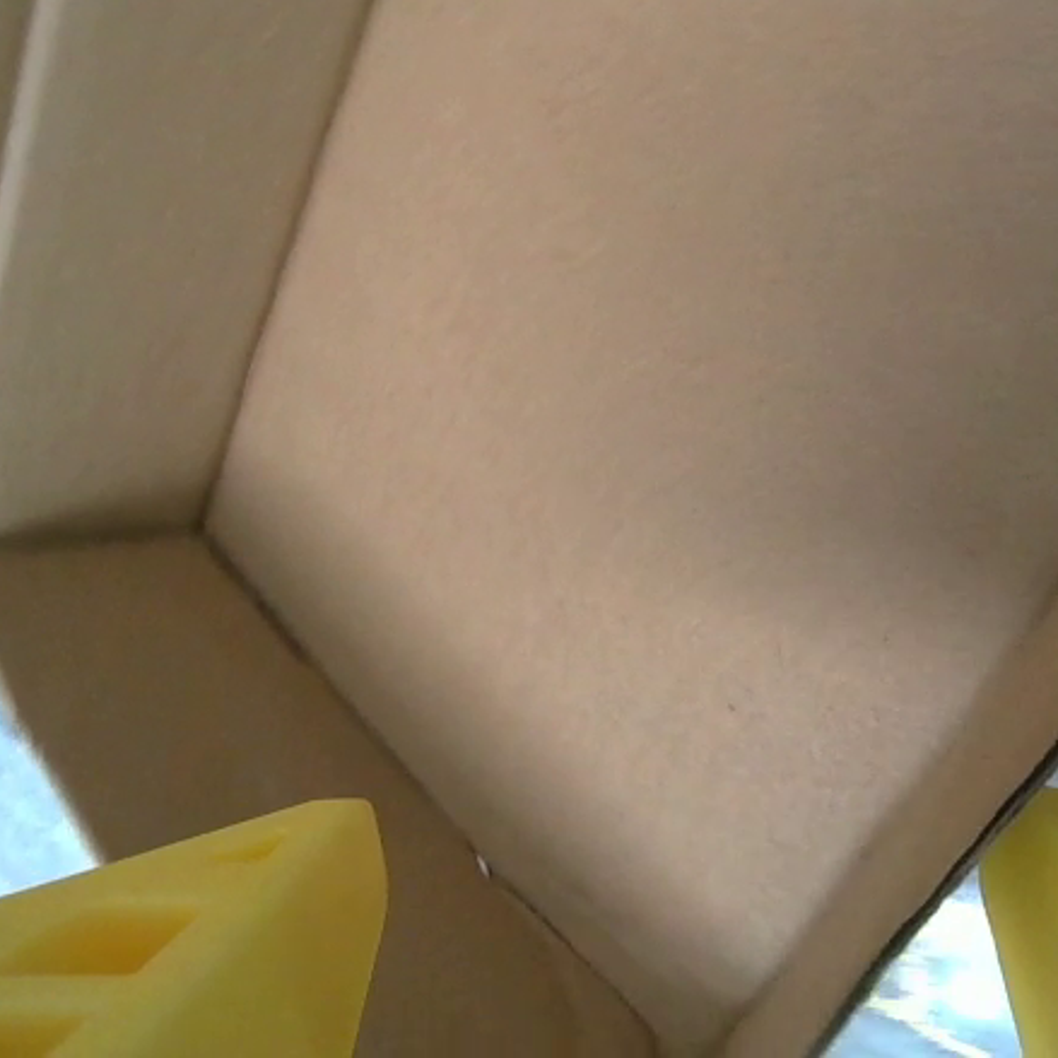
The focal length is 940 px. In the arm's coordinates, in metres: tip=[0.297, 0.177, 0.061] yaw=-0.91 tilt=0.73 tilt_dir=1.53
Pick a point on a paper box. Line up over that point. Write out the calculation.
Paper box: pixel (692, 456)
Going straight down, the gripper lands at: (863, 733)
Error right in the picture: about -0.027 m
Error up in the picture: about 0.040 m
Picture right, in the arm's axes = (cos(yaw), sin(yaw)) = (cos(-0.91), sin(-0.91)) = (0.614, -0.790)
Picture up, in the arm's axes = (-sin(yaw), cos(yaw)) = (0.790, 0.614)
Move = error right * picture right + error up * picture up = -0.027 * (0.614, -0.790) + 0.040 * (0.790, 0.614) = (0.015, 0.046) m
Goal = tip + move = (0.297, 0.177) + (0.015, 0.046) = (0.312, 0.223) m
Distance to move = sqrt(0.015^2 + 0.046^2) = 0.048 m
Already lined up (within 0.02 m)? 0.048 >= 0.02, so no
